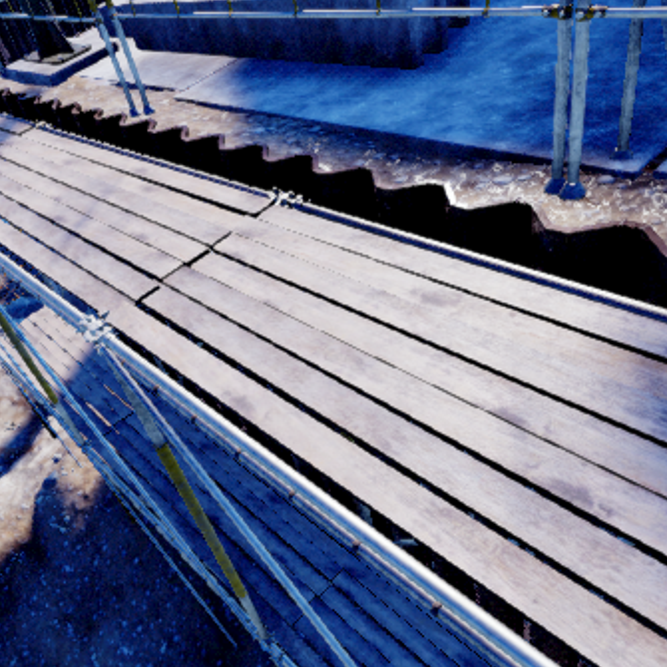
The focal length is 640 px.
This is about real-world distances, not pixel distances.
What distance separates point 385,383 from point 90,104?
5309 mm

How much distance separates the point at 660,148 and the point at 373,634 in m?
4.60

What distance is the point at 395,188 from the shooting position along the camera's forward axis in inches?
143

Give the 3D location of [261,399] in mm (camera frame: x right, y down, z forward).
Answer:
(-329, 293, 2759)

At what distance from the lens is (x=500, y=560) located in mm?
2040

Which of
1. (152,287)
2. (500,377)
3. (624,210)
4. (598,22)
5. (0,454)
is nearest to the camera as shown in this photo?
(500,377)

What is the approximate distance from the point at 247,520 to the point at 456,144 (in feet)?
15.8

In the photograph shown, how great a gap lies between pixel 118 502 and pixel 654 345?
913cm

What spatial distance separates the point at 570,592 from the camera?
76.3 inches

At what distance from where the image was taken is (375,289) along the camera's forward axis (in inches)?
126

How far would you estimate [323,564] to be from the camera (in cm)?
650

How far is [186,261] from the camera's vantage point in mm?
3703

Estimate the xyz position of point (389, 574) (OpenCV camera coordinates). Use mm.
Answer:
(177, 838, 2218)

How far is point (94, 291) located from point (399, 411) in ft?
7.07

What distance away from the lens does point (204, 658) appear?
28.1 ft

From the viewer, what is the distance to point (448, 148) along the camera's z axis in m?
3.92

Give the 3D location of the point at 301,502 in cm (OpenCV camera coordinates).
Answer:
(-14, 67, 249)

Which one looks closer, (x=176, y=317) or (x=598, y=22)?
(x=176, y=317)

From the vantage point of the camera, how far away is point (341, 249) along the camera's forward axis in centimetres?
355

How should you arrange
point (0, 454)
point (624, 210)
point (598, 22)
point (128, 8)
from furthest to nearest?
point (0, 454)
point (128, 8)
point (598, 22)
point (624, 210)

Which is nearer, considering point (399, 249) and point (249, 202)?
point (399, 249)

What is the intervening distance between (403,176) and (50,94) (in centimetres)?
509

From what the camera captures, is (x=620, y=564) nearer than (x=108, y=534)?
Yes
